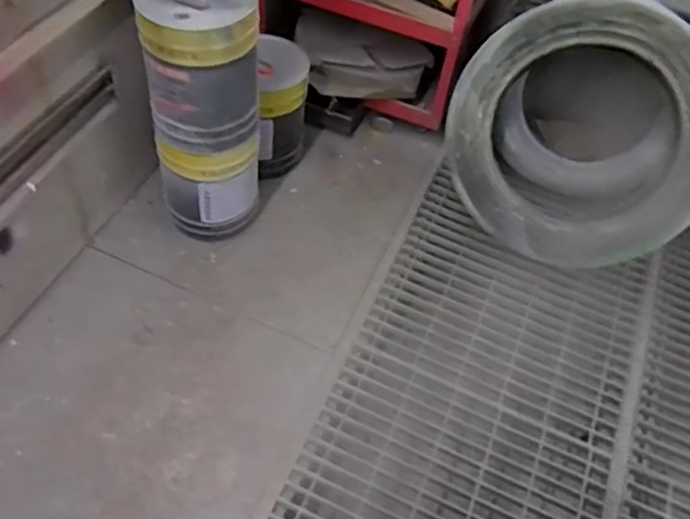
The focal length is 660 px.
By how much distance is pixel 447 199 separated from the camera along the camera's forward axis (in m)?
2.04

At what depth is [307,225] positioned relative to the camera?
1.93 metres

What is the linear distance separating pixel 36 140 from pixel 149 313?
1.593 feet

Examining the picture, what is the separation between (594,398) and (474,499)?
418mm

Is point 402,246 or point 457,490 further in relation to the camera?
point 402,246

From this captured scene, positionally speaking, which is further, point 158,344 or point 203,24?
point 158,344

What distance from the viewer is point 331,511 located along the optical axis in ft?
4.78

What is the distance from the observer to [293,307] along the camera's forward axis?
1718mm

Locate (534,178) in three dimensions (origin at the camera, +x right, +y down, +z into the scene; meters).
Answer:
(0.548, -0.236, 1.919)

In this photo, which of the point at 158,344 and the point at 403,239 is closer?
the point at 158,344

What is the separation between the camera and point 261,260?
1799 mm

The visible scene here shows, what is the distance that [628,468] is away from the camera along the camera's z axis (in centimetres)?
160.5

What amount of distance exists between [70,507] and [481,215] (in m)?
1.25

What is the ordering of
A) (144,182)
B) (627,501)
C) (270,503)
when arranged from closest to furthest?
(270,503) → (627,501) → (144,182)

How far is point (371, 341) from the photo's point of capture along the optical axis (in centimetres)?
171.3

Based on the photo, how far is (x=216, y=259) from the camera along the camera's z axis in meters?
1.76

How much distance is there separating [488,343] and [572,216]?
0.47 metres

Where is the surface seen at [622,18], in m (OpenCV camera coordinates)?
(0.664, -0.577, 1.585)

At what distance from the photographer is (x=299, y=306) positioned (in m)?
1.72

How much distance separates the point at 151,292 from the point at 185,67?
0.57 m

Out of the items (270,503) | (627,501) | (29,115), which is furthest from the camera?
(627,501)

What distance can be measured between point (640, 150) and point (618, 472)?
853 millimetres

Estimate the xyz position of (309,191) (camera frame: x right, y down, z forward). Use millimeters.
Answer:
(-111, -207, 2003)
